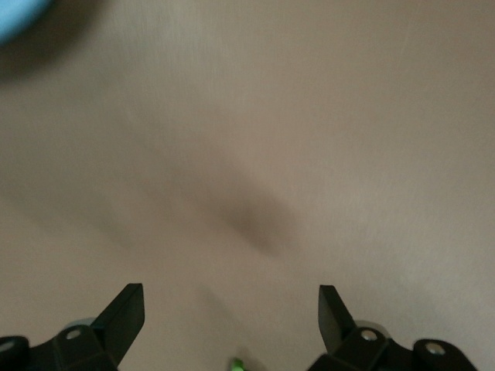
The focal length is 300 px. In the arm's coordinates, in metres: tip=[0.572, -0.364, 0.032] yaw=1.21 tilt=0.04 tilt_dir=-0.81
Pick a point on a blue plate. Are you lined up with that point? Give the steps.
Blue plate: at (20, 13)
Where the gripper would land: (235, 274)
Gap right in the picture ≈ -0.107 m
Gap up in the picture ≈ 0.157 m
Picture right, in the arm's axes = (cos(yaw), sin(yaw)) = (cos(1.21), sin(1.21)) = (0.353, 0.936)
Picture up, in the arm's axes = (-sin(yaw), cos(yaw)) = (-0.936, 0.353)
Move = gap right × picture right + gap up × picture up = -0.107 × (0.353, 0.936) + 0.157 × (-0.936, 0.353) = (-0.185, -0.045) m
Target = tip + move = (0.572, -0.364) + (-0.185, -0.045) = (0.387, -0.409) m
Distance to move = √((-0.185)² + (-0.045)²) = 0.190 m
Lined up (within 0.02 m)? 0.190 ≥ 0.02, so no
